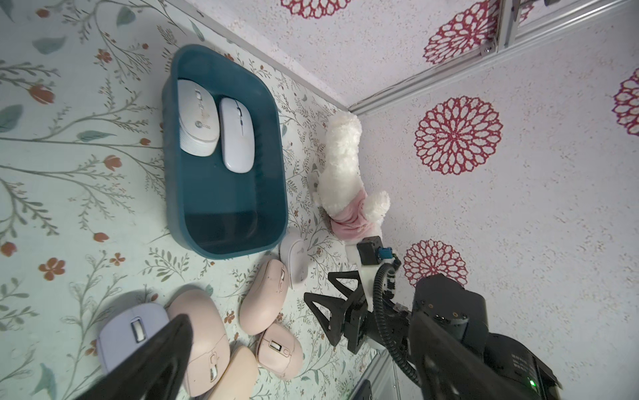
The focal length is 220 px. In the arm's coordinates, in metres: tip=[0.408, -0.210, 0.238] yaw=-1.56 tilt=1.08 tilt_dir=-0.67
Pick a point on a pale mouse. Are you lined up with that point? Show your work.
Pale mouse: at (293, 259)
Where the gripper would land if lowered straight down: (137, 290)
Offset right in the picture ≈ 0.227 m
Offset up in the picture ≈ 0.036 m
Picture right, in the arm's axes = (cos(yaw), sin(yaw)) = (cos(-1.56), sin(-1.56)) = (0.011, -1.000)
Picture up, in the arm's axes = (-sin(yaw), cos(yaw)) = (1.000, 0.011)
Move = offset right × picture right + offset up × picture up = 0.227 × (0.011, -1.000) + 0.036 × (1.000, 0.011) = (0.038, -0.227) m
Goal = tip + move = (0.408, -0.210) + (0.038, -0.227) = (0.446, -0.437) m
Distance to move = √(0.038² + (-0.227)²) = 0.230 m
Lined up (within 0.02 m)? 0.230 ≥ 0.02, so no
